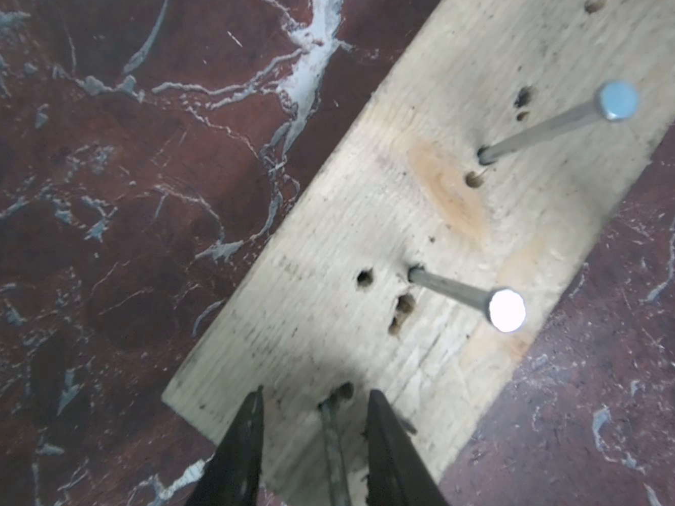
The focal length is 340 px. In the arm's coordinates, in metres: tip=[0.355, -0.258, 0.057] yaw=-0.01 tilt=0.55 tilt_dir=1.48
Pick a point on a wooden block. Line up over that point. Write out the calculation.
Wooden block: at (577, 2)
Spot straight below the gripper: (314, 398)
Error right in the image ≈ 0.083 m
Error up in the image ≈ 0.113 m
Image right, in the arm's axes = (cos(yaw), sin(yaw)) = (cos(-0.01), sin(-0.01)) = (1.000, -0.010)
Image up, in the arm's axes = (-sin(yaw), cos(yaw)) = (0.010, 1.000)
Move = error right · image right + error up · image up = 0.083 · (1.000, -0.010) + 0.113 · (0.010, 1.000) = (0.084, 0.112) m
New position = tip + move = (0.355, -0.258) + (0.084, 0.112) = (0.439, -0.146) m
Distance to move = √(0.084² + 0.112²) = 0.140 m
Lined up already (within 0.02 m)? 0.140 ≥ 0.02, so no
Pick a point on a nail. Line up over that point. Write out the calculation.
Nail: at (615, 103)
Spot straight below the gripper: (314, 398)
Error right in the image ≈ 0.051 m
Error up in the image ≈ 0.065 m
Image right, in the arm's axes = (cos(yaw), sin(yaw)) = (cos(-0.01), sin(-0.01)) = (1.000, -0.010)
Image up, in the arm's axes = (-sin(yaw), cos(yaw)) = (0.010, 1.000)
Move = error right · image right + error up · image up = 0.051 · (1.000, -0.010) + 0.065 · (0.010, 1.000) = (0.052, 0.064) m
New position = tip + move = (0.355, -0.258) + (0.052, 0.064) = (0.407, -0.194) m
Distance to move = √(0.052² + 0.064²) = 0.082 m
Lined up already (within 0.02 m)? 0.082 ≥ 0.02, so no
